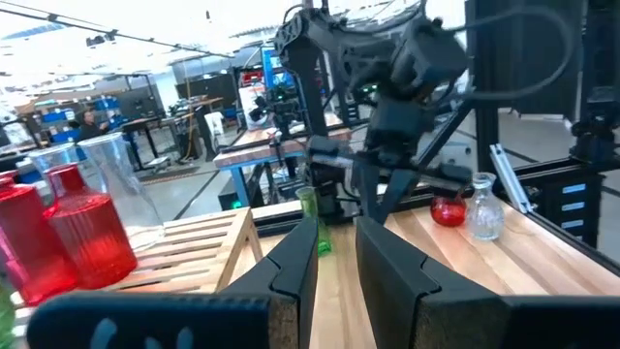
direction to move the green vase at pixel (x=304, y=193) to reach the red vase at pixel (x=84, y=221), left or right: left
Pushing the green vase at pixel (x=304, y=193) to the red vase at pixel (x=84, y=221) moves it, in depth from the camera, closer
